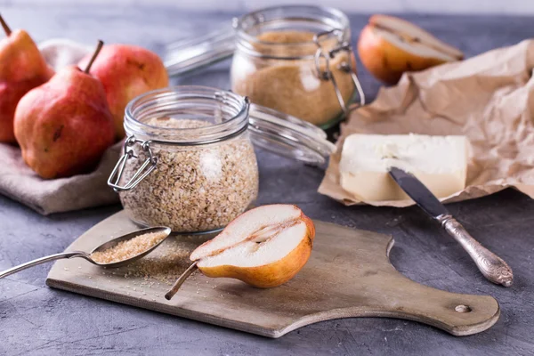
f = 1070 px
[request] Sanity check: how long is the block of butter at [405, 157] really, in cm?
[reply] 10.4cm.
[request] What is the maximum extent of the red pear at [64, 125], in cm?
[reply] 11.9cm.
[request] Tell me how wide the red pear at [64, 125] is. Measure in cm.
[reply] 8.3cm.
